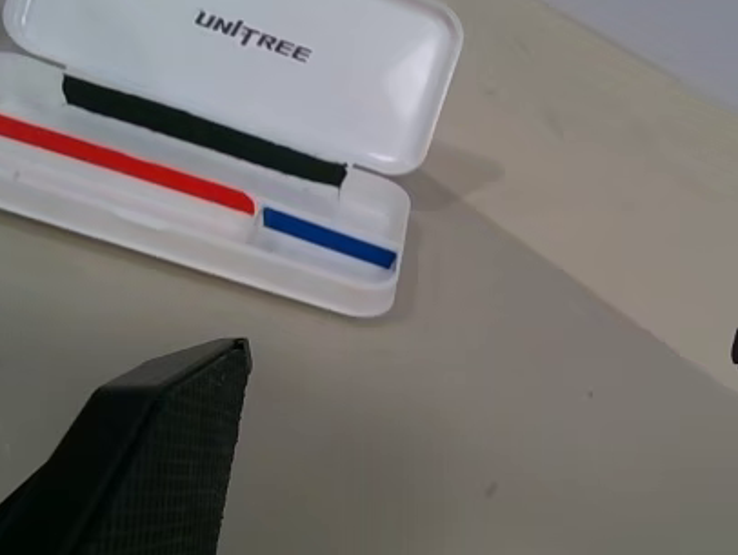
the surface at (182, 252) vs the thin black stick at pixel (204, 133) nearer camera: The surface at (182, 252).
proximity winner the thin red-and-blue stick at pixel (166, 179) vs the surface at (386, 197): The thin red-and-blue stick at pixel (166, 179).
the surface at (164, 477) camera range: 7 cm.
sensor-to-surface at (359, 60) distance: 32 cm.
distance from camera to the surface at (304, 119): 33 cm.
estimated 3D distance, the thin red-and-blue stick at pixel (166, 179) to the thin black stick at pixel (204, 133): 4 cm.
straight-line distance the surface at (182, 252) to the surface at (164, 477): 21 cm.
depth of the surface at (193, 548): 8 cm.
